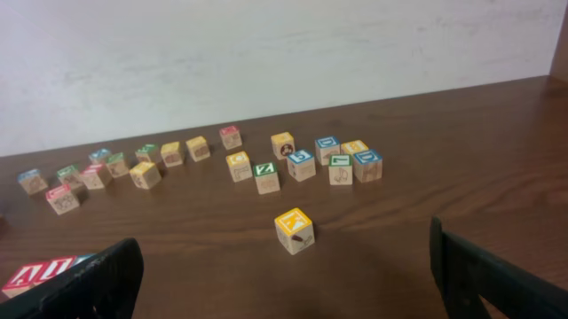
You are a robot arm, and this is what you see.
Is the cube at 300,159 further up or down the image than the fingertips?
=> Up.
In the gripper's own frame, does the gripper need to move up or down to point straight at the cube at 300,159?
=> Down.
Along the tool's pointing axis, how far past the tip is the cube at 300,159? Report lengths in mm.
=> 291 millimetres.
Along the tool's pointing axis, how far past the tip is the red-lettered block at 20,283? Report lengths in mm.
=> 132 millimetres.
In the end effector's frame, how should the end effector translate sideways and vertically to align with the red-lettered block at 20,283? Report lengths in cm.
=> Left by 25.8 centimetres and down by 15.9 centimetres.
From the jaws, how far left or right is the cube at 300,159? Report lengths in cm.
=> Right by 2.4 centimetres.
